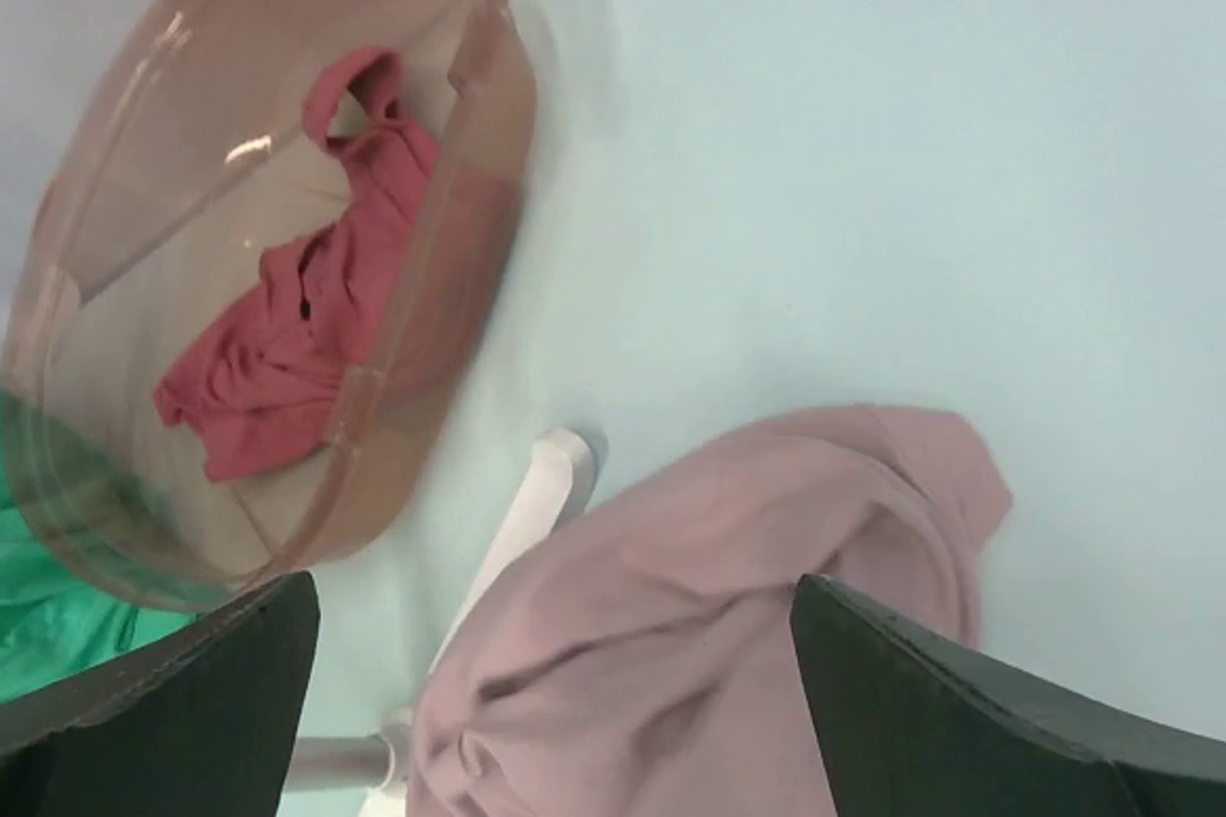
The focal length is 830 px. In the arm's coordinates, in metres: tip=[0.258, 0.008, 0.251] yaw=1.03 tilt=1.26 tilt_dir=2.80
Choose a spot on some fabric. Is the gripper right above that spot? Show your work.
Fabric: pixel (258, 378)
Going straight down, the gripper lands at: (854, 684)
Error right in the image: about -0.346 m
Error up in the image: about 0.210 m
Image right, in the arm's axes = (cos(yaw), sin(yaw)) = (cos(1.03), sin(1.03)) = (0.515, 0.857)
Image up, in the arm's axes = (-sin(yaw), cos(yaw)) = (-0.857, 0.515)
Move = error right * image right + error up * image up = -0.346 * (0.515, 0.857) + 0.210 * (-0.857, 0.515) = (-0.358, -0.188) m
Goal = tip + move = (0.258, 0.008) + (-0.358, -0.188) = (-0.100, -0.180) m
Distance to move = sqrt((-0.358)^2 + (-0.188)^2) = 0.404 m
Lined up (within 0.02 m)? 0.404 >= 0.02, so no
